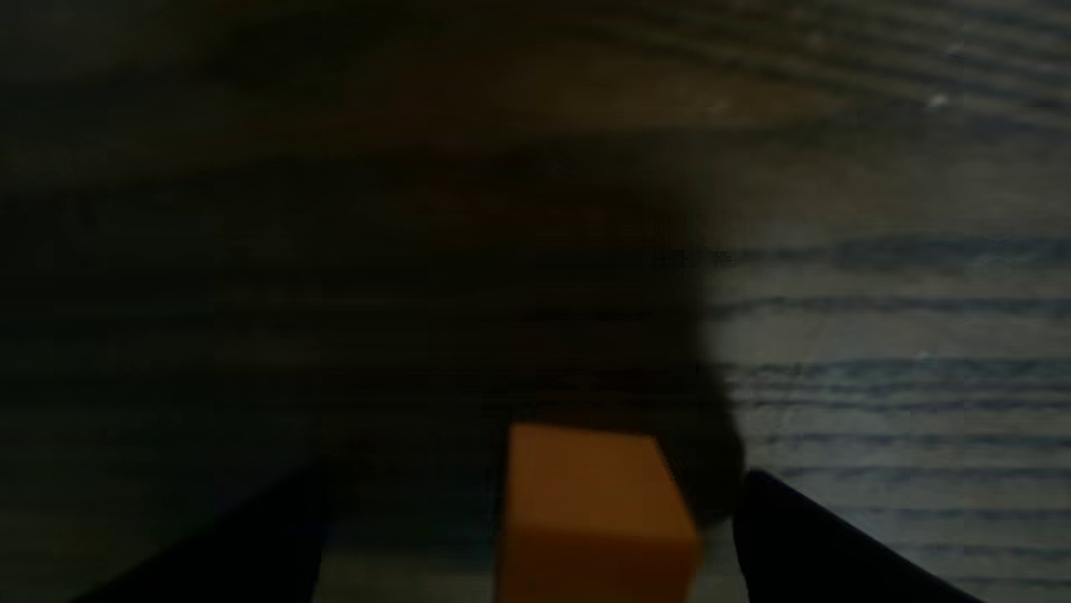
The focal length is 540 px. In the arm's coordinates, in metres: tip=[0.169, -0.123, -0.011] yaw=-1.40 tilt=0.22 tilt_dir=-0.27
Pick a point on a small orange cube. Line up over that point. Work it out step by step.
Small orange cube: at (596, 520)
Where the gripper would land: (524, 495)
Error right in the picture ~ 0.008 m
Error up in the picture ~ 0.016 m, ignoring height (the point only appears below the landing spot because of the viewpoint)
Picture right, in the arm's axes = (cos(yaw), sin(yaw)) = (cos(-1.40), sin(-1.40)) = (0.170, -0.985)
Picture up, in the arm's axes = (-sin(yaw), cos(yaw)) = (0.985, 0.170)
Move = error right * picture right + error up * picture up = 0.008 * (0.170, -0.985) + 0.016 * (0.985, 0.170) = (0.017, -0.005) m
New position = tip + move = (0.169, -0.123) + (0.017, -0.005) = (0.186, -0.128) m
Distance to move = sqrt(0.017**2 + (-0.005)**2) = 0.018 m
Lined up to begin with (within 0.02 m)? 0.018 < 0.02, so yes
